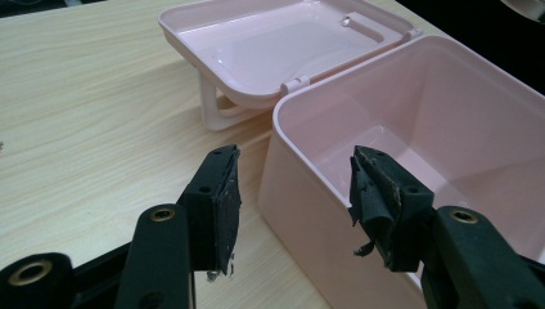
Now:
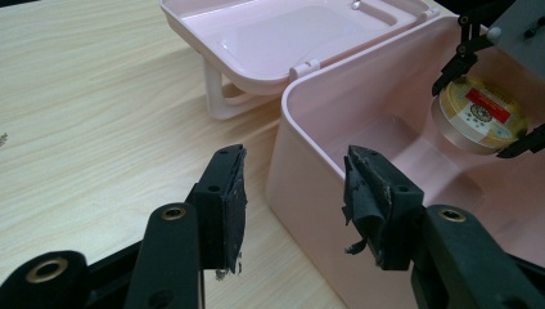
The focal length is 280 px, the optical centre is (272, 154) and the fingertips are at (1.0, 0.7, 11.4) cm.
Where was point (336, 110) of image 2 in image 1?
[325, 123]
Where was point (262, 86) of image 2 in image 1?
[254, 101]
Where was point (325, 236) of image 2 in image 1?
[316, 244]
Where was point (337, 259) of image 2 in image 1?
[329, 267]
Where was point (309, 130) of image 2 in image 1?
[298, 143]
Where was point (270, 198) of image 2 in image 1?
[262, 207]
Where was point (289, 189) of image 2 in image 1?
[280, 199]
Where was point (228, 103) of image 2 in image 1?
[221, 115]
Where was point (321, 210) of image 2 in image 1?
[312, 219]
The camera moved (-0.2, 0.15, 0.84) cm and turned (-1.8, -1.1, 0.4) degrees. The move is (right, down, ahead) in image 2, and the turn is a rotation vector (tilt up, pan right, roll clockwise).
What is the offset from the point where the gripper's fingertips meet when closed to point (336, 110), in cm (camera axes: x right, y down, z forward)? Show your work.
Match in image 1: (325, 123)
Lens distortion: small
With the camera's turn undone = (325, 123) rotated by (1.8, 1.1, -0.4) degrees = (331, 114)
Shift in x = 331 - 336 = -5 px, too small to triangulate
Estimated depth ≈ 24.2 cm
Right of the camera = (x - centre x) · depth / focal length = (336 - 272) · 24.2 / 280 = 5.5 cm
Down from the camera = (y - centre y) · depth / focal length = (110 - 154) · 24.2 / 280 = -3.8 cm
Offset = (right, down, depth) - fingertips = (5.5, -3.8, 24.2) - (1.0, 0.7, 11.4) = (4.5, -4.5, 12.8) cm
Would closing now pinch that exact spot? no
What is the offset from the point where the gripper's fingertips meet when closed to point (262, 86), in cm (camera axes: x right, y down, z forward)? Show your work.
Match in image 1: (254, 101)
Lens distortion: small
With the camera's turn undone = (254, 101) rotated by (1.8, 1.1, -0.4) degrees = (259, 92)
Shift in y = 92 - 86 = 6 px, too small to triangulate
Estimated depth ≈ 18.9 cm
Right of the camera = (x - centre x) · depth / focal length = (262 - 272) · 18.9 / 280 = -0.7 cm
Down from the camera = (y - centre y) · depth / focal length = (86 - 154) · 18.9 / 280 = -4.6 cm
Offset = (right, down, depth) - fingertips = (-0.7, -4.6, 18.9) - (1.0, 0.7, 11.4) = (-1.7, -5.3, 7.5) cm
Would closing now pinch that exact spot? no
